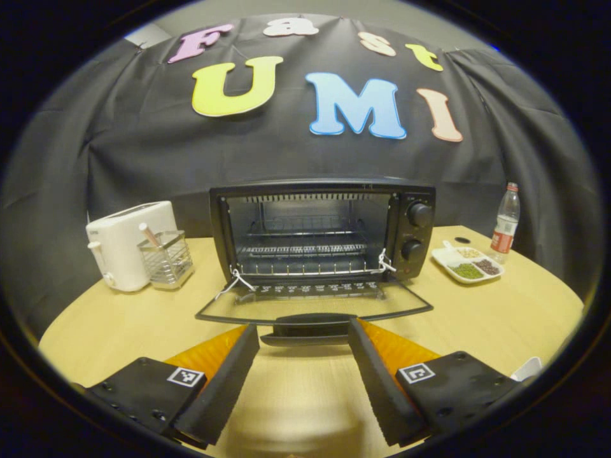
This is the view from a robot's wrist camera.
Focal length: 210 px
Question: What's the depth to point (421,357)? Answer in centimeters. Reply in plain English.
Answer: The z-distance from the camera to point (421,357) is 7.6cm.

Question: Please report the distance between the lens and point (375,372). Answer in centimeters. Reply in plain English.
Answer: Point (375,372) lies at roughly 7.1cm from the camera.

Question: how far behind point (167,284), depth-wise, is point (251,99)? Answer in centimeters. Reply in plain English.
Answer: Behind point (167,284), at a greater camera distance, sits point (251,99), by 20.8cm.

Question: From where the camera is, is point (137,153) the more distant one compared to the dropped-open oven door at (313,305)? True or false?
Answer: True.

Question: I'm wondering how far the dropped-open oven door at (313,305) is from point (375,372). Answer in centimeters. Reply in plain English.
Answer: The estimated distance from the dropped-open oven door at (313,305) to point (375,372) is 23.2cm.

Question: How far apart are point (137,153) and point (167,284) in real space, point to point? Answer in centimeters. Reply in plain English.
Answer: The real-world distance between point (137,153) and point (167,284) is approximately 59.4cm.

